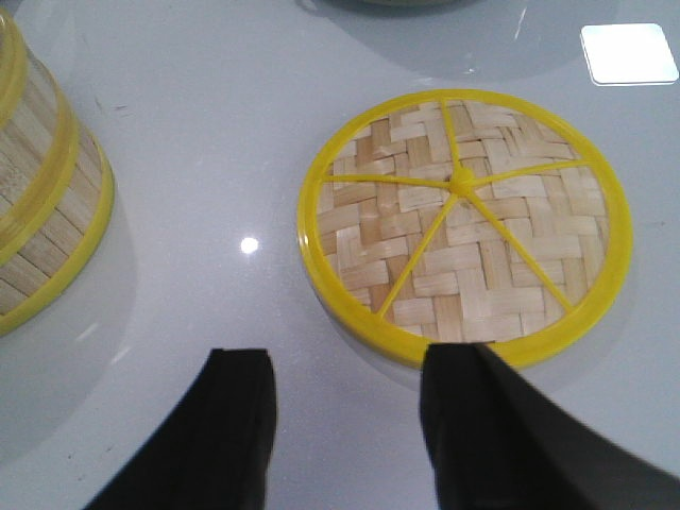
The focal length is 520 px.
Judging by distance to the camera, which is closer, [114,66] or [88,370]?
[88,370]

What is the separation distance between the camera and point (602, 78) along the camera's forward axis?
0.429 metres

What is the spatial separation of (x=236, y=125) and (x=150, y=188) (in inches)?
3.40

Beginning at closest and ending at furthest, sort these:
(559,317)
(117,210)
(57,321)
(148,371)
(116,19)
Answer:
(559,317)
(148,371)
(57,321)
(117,210)
(116,19)

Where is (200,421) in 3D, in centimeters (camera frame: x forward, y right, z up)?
(8.6, -2.2, -2.9)

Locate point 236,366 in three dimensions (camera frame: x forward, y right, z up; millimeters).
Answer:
(102, -20, -24)

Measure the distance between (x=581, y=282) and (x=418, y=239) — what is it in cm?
10.1

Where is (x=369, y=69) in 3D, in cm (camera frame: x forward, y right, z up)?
(45.5, 2.8, 15.0)

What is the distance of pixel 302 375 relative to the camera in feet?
1.063

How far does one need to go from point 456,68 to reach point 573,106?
0.099 metres

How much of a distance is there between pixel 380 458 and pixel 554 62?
0.347 meters

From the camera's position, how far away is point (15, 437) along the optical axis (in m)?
0.318

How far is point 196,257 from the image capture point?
14.63 inches

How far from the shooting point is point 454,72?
1.462 ft

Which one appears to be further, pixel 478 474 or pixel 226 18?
pixel 226 18

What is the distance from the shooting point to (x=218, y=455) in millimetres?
79

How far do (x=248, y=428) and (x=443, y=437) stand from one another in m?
0.033

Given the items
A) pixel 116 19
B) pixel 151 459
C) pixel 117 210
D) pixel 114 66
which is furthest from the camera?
pixel 116 19

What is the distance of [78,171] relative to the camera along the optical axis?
35.6 centimetres

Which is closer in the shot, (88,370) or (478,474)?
(478,474)

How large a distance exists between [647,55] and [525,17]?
0.106 m

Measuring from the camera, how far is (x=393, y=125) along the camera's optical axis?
1.274 ft

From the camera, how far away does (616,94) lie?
419 millimetres
